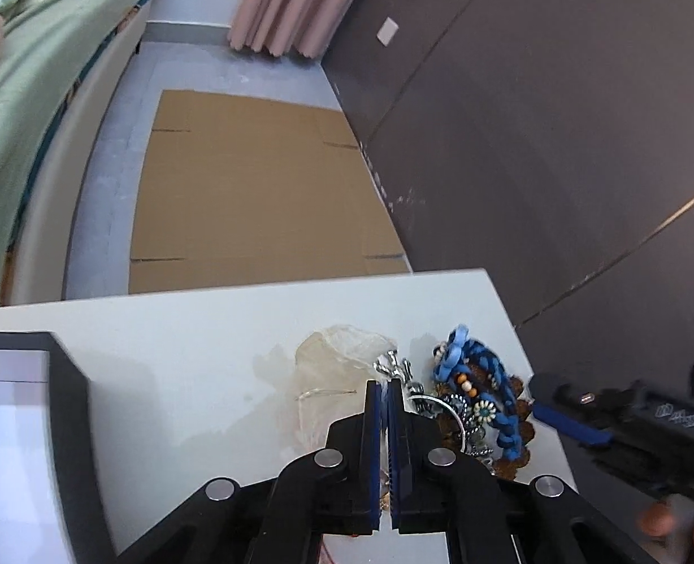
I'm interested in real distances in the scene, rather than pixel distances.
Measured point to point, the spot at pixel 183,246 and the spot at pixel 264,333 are 60.9 centimetres apart.
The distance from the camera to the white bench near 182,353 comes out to 16.8 centimetres.
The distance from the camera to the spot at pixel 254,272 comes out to 74.7 centimetres.
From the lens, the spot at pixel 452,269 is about 82.1 centimetres away.
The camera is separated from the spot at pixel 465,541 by 4.7 centimetres.
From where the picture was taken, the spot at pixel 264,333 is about 19.4 centimetres away.
